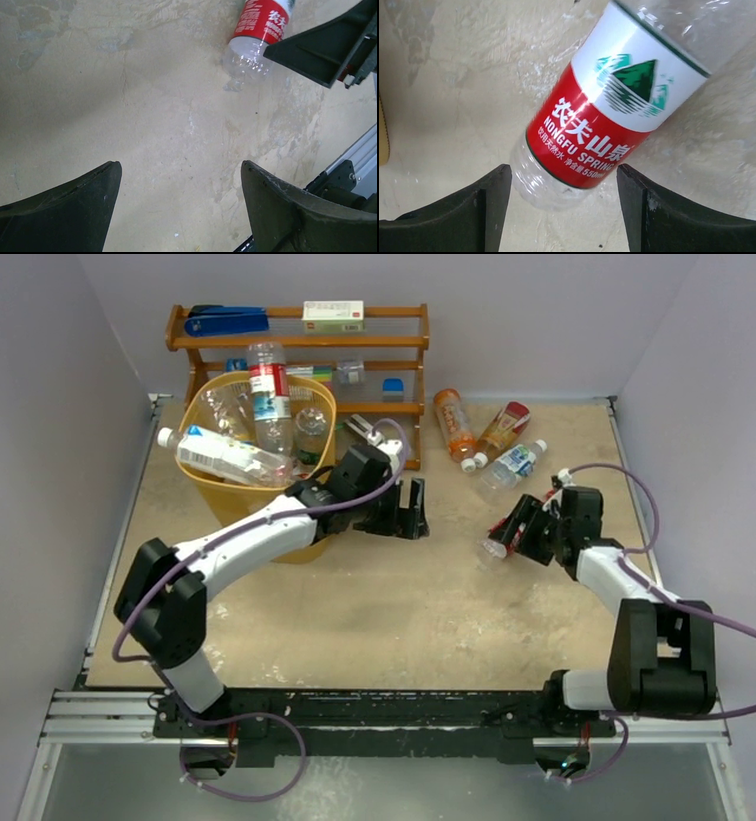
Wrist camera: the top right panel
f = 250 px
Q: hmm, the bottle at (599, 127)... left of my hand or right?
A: right
